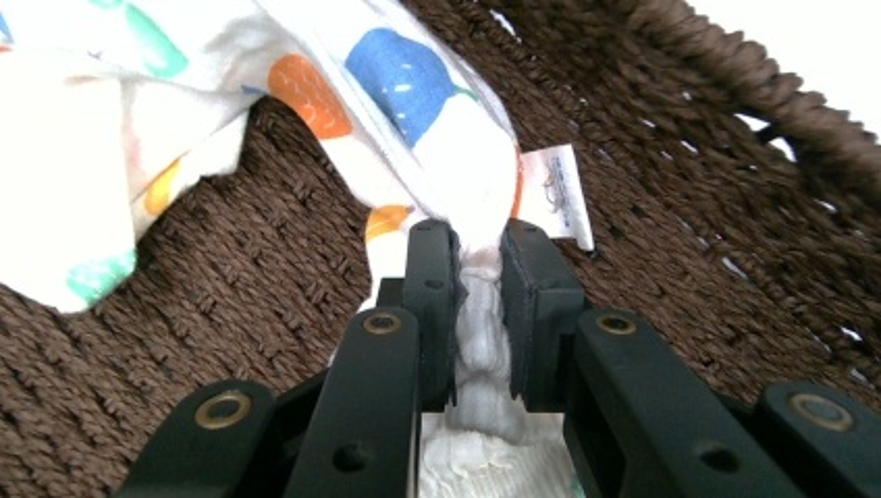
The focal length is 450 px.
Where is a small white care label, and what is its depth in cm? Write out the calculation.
Pixel: (555, 198)
Edge pixels: (536, 149), (555, 237)
Size in pixels = sqrt((555 - 536)^2 + (237 - 149)^2) = 90 px
Physical size: about 2.6 cm
Depth = focal length * physical size / size in pixels = 450 * 2.6 / 90 = 13.0 cm
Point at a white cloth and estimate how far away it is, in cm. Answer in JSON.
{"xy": [416, 94], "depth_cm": 9.2}
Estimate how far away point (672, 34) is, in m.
0.079
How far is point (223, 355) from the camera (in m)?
0.147
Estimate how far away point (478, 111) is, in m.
0.096
